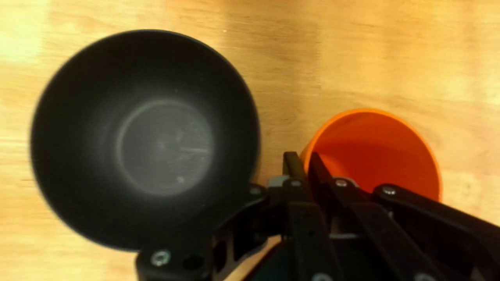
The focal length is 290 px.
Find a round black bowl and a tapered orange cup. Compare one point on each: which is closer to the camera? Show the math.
Round black bowl: pixel (164, 144), depth: about 28.5 cm
Tapered orange cup: pixel (379, 153), depth: about 19.1 cm
Depths: 19.1 < 28.5
Answer: tapered orange cup
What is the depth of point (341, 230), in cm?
10.9
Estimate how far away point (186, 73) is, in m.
0.269
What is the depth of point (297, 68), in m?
0.307
